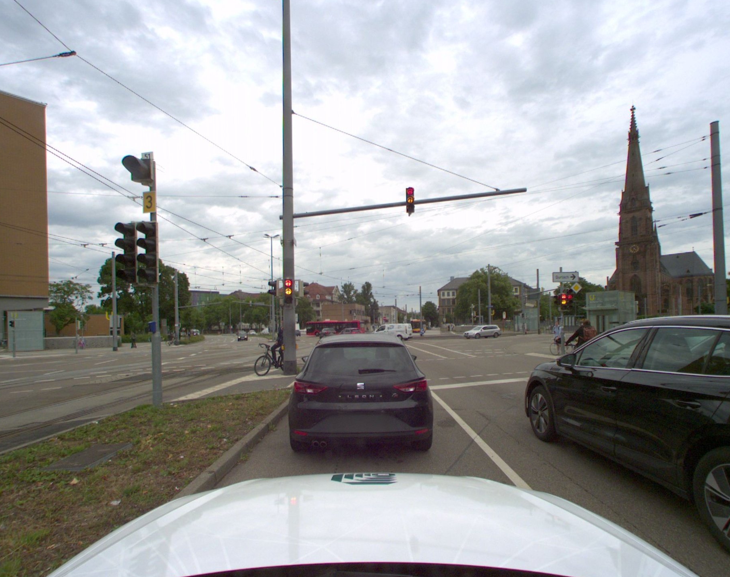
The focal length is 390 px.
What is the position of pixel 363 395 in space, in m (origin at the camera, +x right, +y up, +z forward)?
(-0.02, -1.19, 4.26)

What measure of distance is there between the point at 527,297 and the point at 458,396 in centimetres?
4905

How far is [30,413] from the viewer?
25.3ft

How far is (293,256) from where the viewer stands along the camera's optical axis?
13.3 metres

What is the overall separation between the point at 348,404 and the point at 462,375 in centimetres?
878

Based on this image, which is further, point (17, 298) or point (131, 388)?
point (17, 298)

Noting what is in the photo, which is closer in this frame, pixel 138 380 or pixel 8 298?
pixel 138 380

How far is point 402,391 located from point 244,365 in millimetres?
14915

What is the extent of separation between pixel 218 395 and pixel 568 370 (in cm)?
738

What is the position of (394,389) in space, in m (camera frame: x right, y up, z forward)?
(0.32, -1.11, 4.23)

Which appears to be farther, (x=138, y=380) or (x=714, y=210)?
(x=714, y=210)

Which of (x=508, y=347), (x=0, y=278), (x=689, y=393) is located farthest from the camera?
(x=0, y=278)

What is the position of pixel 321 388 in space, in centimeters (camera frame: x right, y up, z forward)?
(-48, -110, 424)

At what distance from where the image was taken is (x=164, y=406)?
7264 mm

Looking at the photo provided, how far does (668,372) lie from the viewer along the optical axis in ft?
10.6

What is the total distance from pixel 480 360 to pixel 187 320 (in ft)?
183

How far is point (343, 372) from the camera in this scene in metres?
4.34

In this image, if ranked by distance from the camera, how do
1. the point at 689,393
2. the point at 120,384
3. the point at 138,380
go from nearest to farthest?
the point at 689,393
the point at 120,384
the point at 138,380

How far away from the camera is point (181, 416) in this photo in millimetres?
6459

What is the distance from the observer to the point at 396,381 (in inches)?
168

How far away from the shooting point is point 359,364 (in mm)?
4514

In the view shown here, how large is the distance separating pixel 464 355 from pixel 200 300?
150 ft

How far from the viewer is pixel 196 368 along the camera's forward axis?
1662cm
